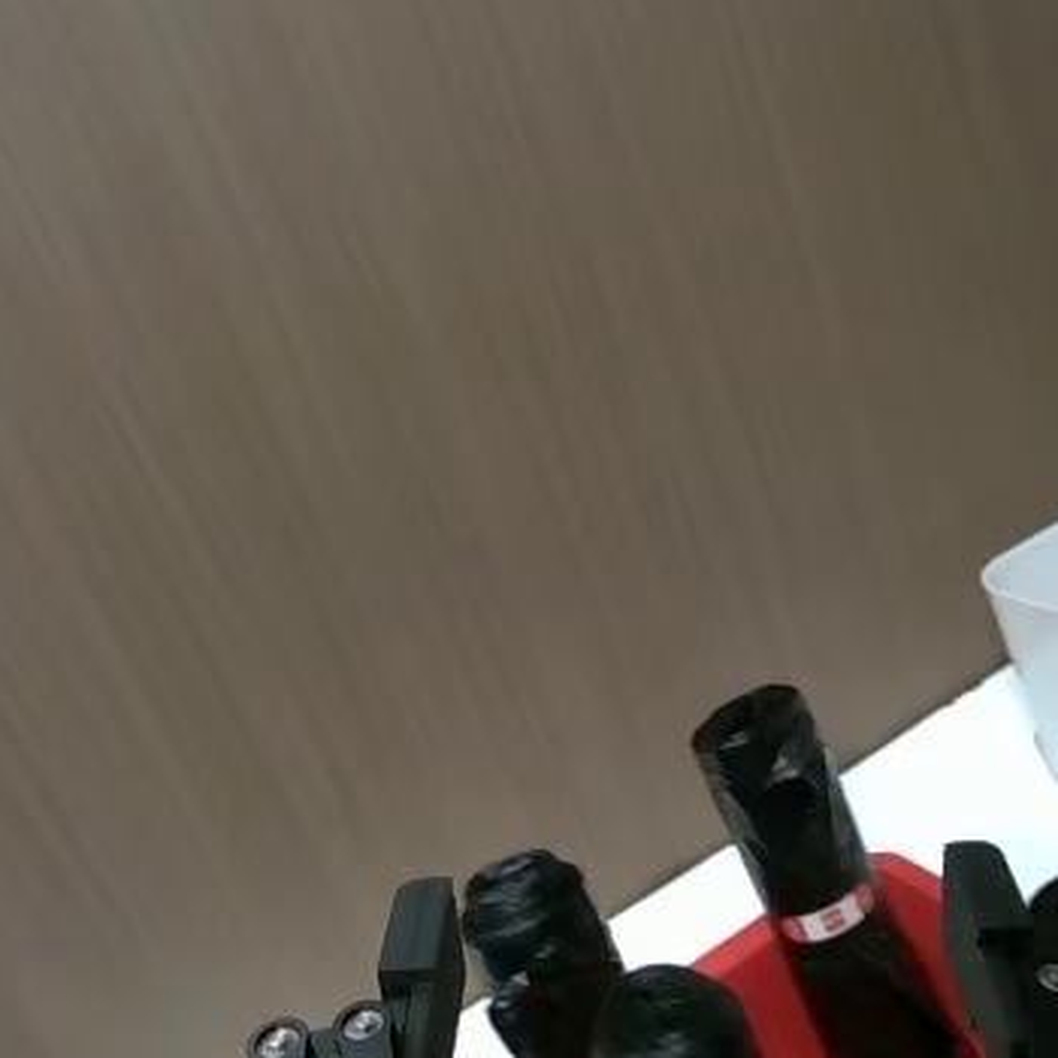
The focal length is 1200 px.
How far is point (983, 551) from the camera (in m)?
0.693
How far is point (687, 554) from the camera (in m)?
0.600
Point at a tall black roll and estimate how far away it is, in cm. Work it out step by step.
Position in the image: (884, 1032)
Opposite edges: (778, 929), (875, 887)
Span in pixels = sqrt((875 - 778)**2 + (929 - 887)**2) = 106 px
True span ~ 3.6 cm
Depth = focal length * true span / span in pixels = 1200 * 3.6 / 106 = 40.8 cm
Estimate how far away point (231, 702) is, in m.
0.501
